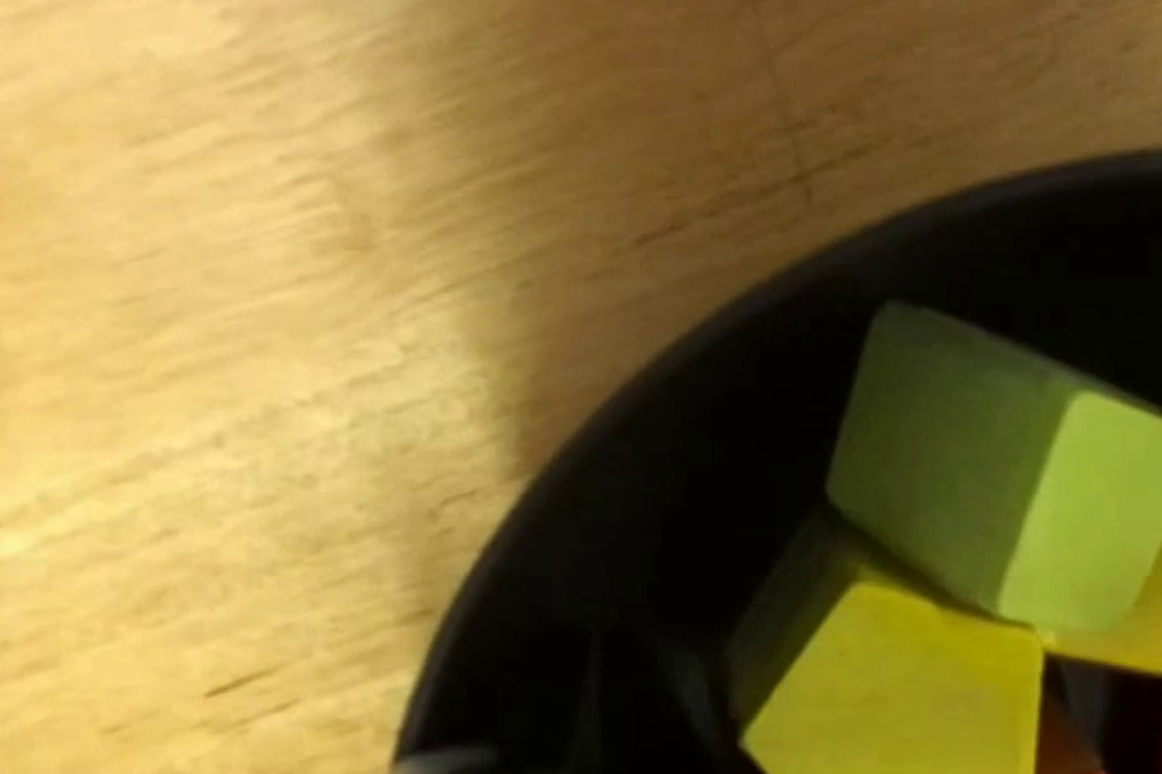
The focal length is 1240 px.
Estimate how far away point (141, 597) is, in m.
0.192
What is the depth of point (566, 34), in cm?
16.9
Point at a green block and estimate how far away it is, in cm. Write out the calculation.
Pixel: (1012, 471)
Edges: (845, 412), (1159, 544)
Apparent size = sqrt((1159 - 845)**2 + (544 - 412)**2) = 341 px
True size ~ 4.2 cm
Depth = focal length * true size / apparent size = 1240 * 4.2 / 341 = 15.3 cm
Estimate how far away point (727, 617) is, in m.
0.185
